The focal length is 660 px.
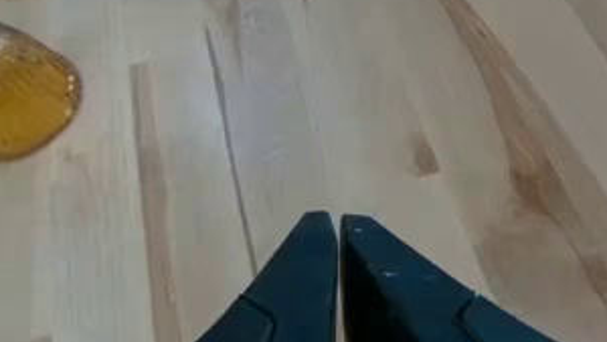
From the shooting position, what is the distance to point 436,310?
74 mm

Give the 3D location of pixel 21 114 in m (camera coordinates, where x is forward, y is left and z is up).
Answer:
(0.315, 0.137, 0.028)

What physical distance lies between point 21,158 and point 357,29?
179 mm

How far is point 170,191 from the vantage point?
299 millimetres

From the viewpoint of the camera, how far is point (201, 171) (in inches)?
11.91

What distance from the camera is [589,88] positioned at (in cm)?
29.1

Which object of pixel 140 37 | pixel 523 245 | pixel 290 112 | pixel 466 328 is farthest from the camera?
pixel 140 37

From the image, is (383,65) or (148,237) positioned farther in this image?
(383,65)

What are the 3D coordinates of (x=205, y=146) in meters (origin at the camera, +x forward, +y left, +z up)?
(0.309, 0.046, 0.012)

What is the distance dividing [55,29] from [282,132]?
0.158m

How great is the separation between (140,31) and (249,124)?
9.5 cm

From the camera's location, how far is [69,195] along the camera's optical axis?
308mm

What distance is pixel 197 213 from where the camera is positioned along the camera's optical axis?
0.957 feet

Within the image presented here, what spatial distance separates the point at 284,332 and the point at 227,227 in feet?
0.720

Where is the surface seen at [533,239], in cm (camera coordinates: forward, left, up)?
(26.0, -8.9, -2.6)

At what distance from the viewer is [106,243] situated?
291 mm

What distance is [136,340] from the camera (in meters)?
0.266

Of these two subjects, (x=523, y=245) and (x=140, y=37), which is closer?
(x=523, y=245)

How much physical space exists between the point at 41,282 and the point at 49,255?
1.2 cm

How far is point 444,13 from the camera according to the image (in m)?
0.327

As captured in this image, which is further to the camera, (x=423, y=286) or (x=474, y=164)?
(x=474, y=164)

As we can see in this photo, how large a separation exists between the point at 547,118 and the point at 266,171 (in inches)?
4.90

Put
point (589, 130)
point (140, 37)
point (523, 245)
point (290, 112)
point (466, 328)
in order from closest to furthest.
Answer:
point (466, 328), point (523, 245), point (589, 130), point (290, 112), point (140, 37)
